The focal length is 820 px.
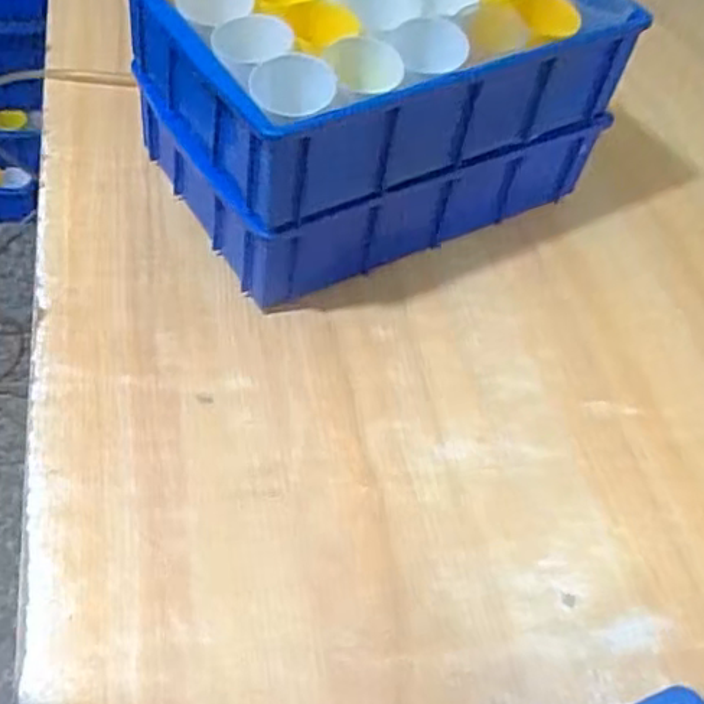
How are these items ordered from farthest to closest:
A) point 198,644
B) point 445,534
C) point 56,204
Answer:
point 56,204, point 445,534, point 198,644

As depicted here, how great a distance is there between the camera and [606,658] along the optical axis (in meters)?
0.583

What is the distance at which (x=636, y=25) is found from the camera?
702 millimetres

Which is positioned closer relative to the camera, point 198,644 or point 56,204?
point 198,644

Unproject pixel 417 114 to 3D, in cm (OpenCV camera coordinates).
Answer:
(5.0, -18.2, 62.5)

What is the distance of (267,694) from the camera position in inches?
21.20

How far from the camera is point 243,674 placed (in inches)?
21.41

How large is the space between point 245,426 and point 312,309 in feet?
0.444

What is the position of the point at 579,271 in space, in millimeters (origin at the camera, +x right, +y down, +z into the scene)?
(216, -77, 797)

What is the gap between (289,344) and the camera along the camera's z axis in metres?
0.714

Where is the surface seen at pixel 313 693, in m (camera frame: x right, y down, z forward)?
(-0.026, 0.223, 0.543)

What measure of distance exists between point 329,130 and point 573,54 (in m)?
0.240

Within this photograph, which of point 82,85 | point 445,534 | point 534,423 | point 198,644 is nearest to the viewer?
point 198,644

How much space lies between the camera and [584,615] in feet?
1.973

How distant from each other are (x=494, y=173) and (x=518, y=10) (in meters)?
0.139

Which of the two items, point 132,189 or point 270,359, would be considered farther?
point 132,189

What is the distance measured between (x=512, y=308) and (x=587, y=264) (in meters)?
0.102

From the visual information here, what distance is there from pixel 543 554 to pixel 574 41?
0.407m

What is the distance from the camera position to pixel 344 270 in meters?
0.745

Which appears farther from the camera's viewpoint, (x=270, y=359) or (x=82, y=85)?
(x=82, y=85)

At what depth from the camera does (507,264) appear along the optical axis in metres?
0.796

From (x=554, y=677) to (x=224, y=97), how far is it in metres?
0.472

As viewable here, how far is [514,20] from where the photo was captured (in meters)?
0.671
